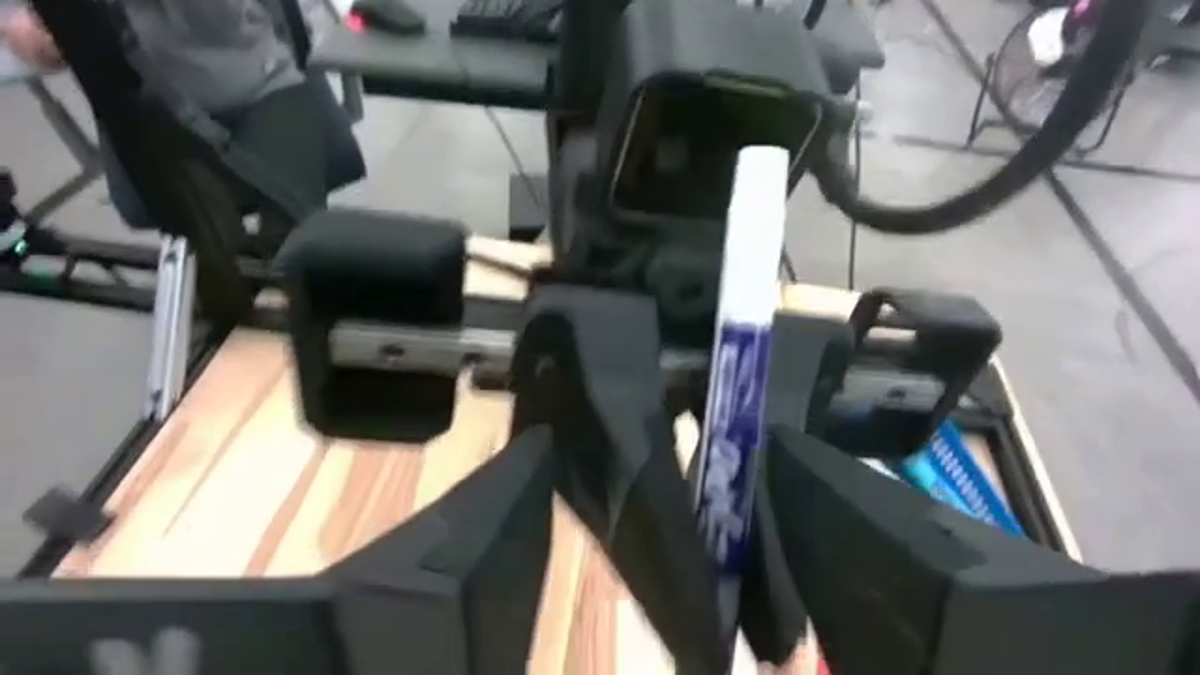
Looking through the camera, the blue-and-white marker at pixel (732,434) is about 109 mm away.
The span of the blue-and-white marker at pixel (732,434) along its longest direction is 78 mm.
